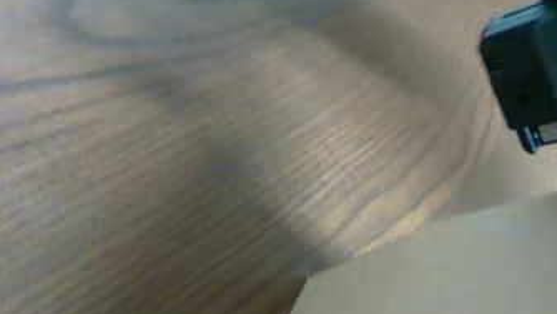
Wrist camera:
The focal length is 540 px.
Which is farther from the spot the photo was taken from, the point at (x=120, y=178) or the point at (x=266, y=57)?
the point at (x=266, y=57)
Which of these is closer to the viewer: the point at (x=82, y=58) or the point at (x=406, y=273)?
the point at (x=406, y=273)
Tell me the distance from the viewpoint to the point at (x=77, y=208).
roughly 27.7 cm
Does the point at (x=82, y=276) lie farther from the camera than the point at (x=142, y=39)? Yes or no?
no
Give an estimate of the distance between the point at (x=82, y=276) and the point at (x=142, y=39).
roughly 15.5 cm
